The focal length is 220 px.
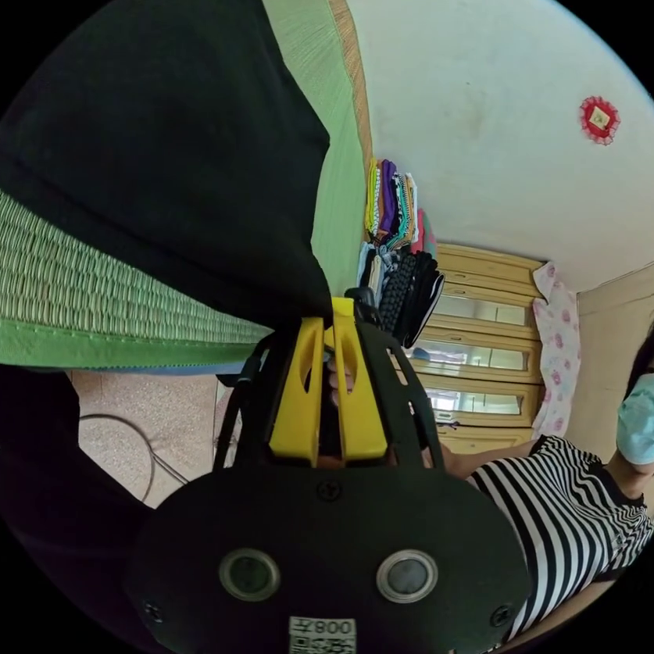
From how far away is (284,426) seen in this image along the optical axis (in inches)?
2.72

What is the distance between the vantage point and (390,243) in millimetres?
1119

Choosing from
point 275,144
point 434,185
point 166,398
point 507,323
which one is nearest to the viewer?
point 275,144

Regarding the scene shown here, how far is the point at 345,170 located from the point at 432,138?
75.0cm

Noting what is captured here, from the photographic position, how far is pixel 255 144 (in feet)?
0.473

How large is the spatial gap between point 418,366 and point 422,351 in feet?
0.438

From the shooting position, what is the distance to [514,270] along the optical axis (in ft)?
5.028

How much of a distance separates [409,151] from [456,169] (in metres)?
0.294

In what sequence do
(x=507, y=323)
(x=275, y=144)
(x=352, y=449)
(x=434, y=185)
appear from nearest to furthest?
1. (x=352, y=449)
2. (x=275, y=144)
3. (x=434, y=185)
4. (x=507, y=323)

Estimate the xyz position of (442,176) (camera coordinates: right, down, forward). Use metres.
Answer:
(0.680, -0.885, 1.025)

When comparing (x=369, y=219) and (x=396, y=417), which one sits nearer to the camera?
(x=396, y=417)

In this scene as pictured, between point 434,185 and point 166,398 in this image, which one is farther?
point 434,185

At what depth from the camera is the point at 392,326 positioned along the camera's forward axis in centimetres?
85.9

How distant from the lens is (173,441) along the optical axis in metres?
0.774

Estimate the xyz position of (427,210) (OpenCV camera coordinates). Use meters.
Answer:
(0.721, -0.834, 1.368)

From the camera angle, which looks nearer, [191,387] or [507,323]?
[191,387]

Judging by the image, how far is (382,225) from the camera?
984 mm

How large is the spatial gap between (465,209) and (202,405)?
1999 millimetres

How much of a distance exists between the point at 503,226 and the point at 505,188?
42.8 centimetres

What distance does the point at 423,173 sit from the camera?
3.434 feet

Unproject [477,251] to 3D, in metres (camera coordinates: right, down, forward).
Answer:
(1.304, -0.658, 1.605)

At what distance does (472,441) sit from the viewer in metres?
1.532

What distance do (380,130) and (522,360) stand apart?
215.8cm
